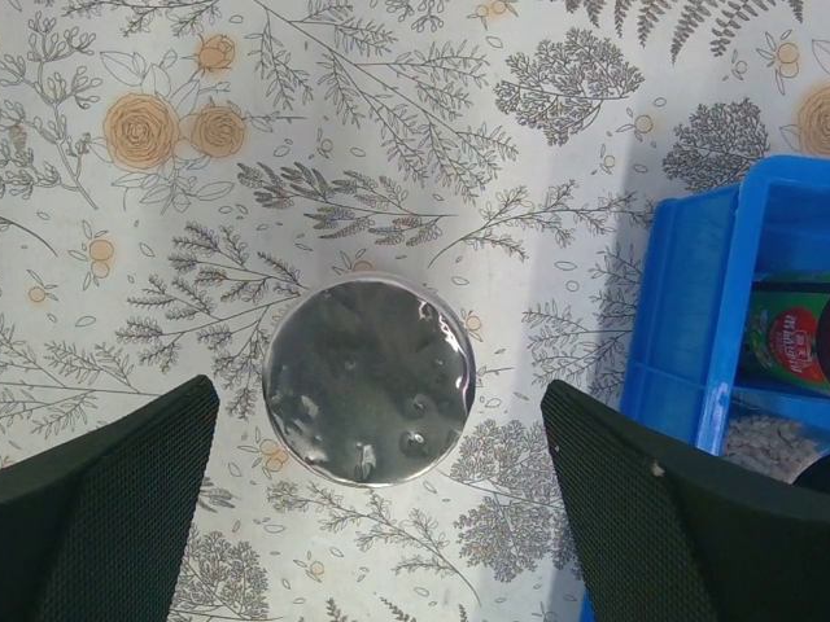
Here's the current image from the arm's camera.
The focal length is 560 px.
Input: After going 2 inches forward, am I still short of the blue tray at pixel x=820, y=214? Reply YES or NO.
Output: YES
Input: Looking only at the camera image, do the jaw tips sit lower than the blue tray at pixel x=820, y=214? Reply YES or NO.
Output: YES
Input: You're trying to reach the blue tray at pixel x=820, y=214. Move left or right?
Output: right
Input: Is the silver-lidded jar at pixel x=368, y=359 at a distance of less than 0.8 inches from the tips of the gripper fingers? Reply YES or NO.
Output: YES
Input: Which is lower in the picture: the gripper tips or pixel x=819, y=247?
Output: the gripper tips
